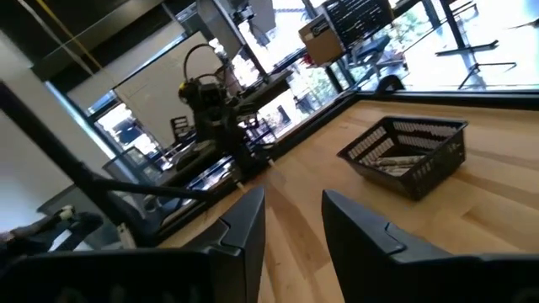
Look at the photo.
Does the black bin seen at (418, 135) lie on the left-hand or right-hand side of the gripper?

Right

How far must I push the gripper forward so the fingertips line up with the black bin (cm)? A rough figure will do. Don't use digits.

Twenty-nine centimetres

